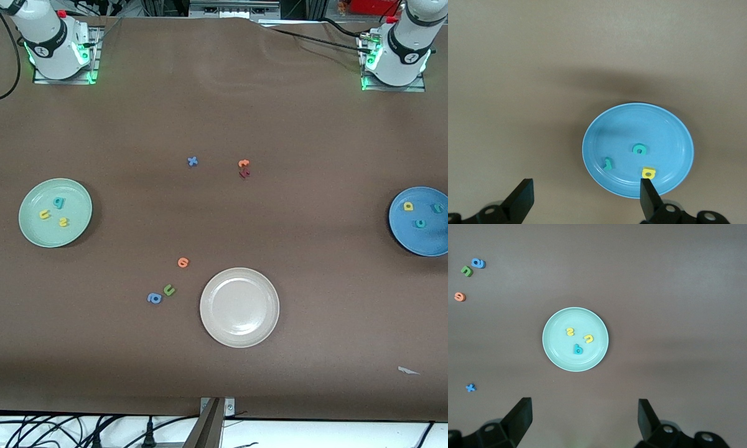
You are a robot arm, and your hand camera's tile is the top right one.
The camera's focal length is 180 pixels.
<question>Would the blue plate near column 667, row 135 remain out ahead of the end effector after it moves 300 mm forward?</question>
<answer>no</answer>
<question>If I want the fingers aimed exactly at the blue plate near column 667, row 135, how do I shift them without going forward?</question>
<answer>135 mm to the right; 8 mm up</answer>
